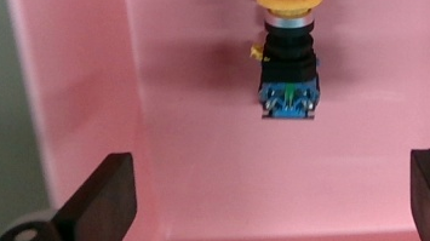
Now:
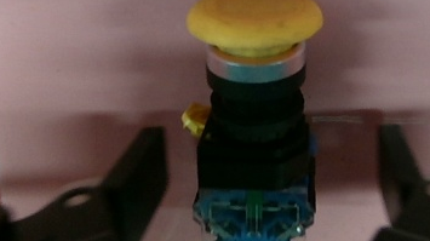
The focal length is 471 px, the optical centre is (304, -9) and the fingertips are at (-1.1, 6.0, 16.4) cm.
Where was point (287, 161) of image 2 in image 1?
[306, 68]
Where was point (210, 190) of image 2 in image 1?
[266, 84]
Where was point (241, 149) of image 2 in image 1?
[283, 60]
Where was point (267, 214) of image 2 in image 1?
[295, 96]
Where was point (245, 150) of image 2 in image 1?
[285, 61]
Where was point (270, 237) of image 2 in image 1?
[297, 110]
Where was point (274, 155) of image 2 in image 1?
[300, 65]
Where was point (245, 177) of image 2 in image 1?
[284, 76]
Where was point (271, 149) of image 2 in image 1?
[298, 62]
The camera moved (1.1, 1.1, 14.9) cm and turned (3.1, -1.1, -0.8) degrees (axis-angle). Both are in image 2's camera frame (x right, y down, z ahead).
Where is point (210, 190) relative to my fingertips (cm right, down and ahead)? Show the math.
In image 1: (266, 84)
Lens distortion: small
Corrected for the turn = (266, 84) rotated by (-3.1, 1.1, 0.8) degrees = (273, 110)
Disparity in y = 110 − 190 = -80 px
Pixels from centre = 110 − (-9) = 119 px
Depth = (focal length × move down − pixels from centre × move ahead) / disparity = (471 × 1.1 − 119 × 14.9) / (-80) = (518.1 − 1773.1) / (-80) = -1255 / (-80) = 15.7 cm
Right of the camera = (x − centre x) × depth / focal length = (210 − 304) × 15.7 / 471 = -3.1 cm
Down from the camera = (y − centre y) × depth / focal length = (190 − (-9)) × 15.7 / 471 = 6.6 cm
Offset = (right, down, depth) − fingertips = (-3.1, 6.6, 15.7) − (-1.1, 6.0, 16.4) = (-2.0, 0.6, -0.7) cm
Between the fingers? maybe
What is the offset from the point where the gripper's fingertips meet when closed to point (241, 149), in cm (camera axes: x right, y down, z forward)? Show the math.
In image 1: (283, 60)
Lens distortion: small
Corrected for the turn = (283, 60) rotated by (-3.1, 1.1, 0.8) degrees = (291, 86)
Disparity in y = 86 − 149 = -63 px
Pixels from centre = 86 − (-9) = 95 px
Depth = (focal length × move down − pixels from centre × move ahead) / disparity = (471 × 1.1 − 95 × 14.9) / (-63) = (518.1 − 1415.5) / (-63) = -897.4 / (-63) = 14.2 cm
Right of the camera = (x − centre x) × depth / focal length = (241 − 304) × 14.2 / 471 = -1.9 cm
Down from the camera = (y − centre y) × depth / focal length = (149 − (-9)) × 14.2 / 471 = 4.8 cm
Offset = (right, down, depth) − fingertips = (-1.9, 4.8, 14.2) − (-1.1, 6.0, 16.4) = (-0.8, -1.2, -2.2) cm
Between the fingers? maybe
